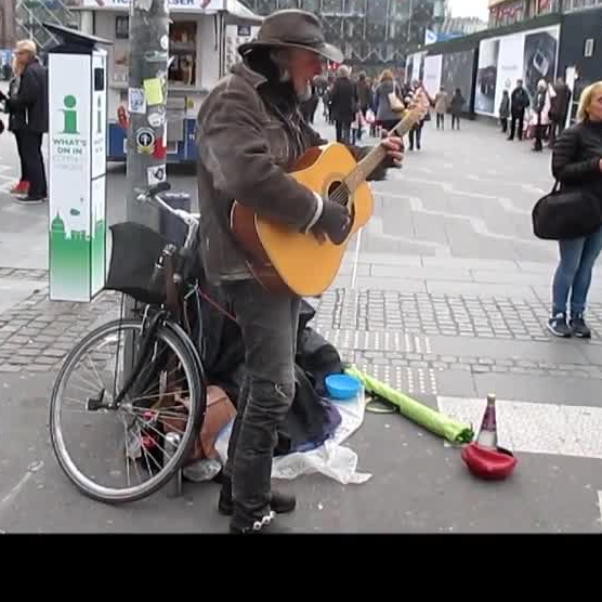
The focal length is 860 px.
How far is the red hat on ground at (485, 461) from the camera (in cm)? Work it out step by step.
Endpoints: (461, 455), (516, 464)
True size: about 23.1 cm
Size in pixels = sqrt((516 - 461)^2 + (464 - 455)^2) = 56 px
Distance = focal length * true size / size in pixels = 860 * 23.1 / 56 = 354.8 cm
